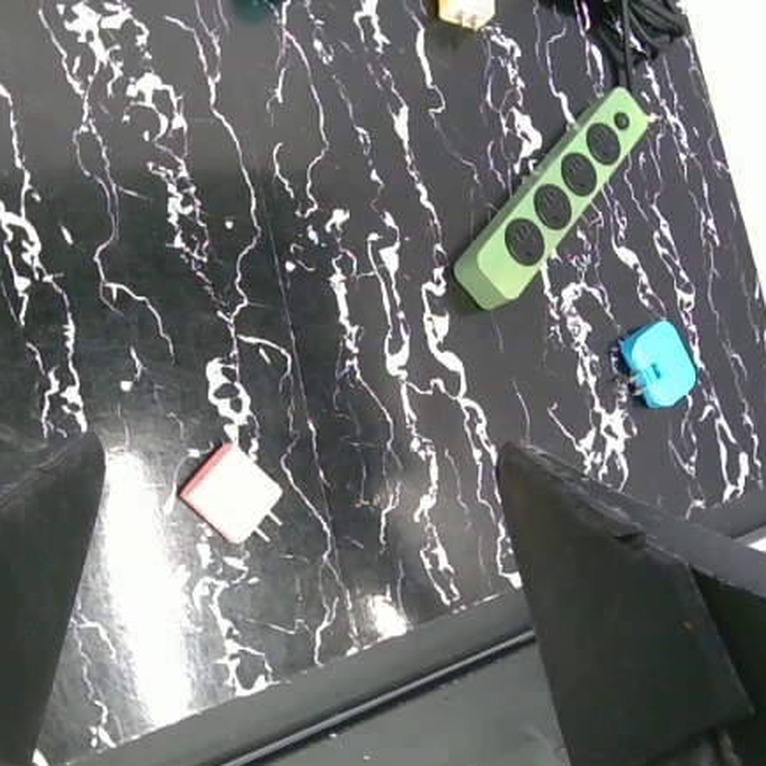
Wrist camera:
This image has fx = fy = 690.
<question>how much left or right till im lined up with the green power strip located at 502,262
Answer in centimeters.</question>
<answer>right: 14.1</answer>
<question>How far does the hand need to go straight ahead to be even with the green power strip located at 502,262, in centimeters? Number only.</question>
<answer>30.8</answer>
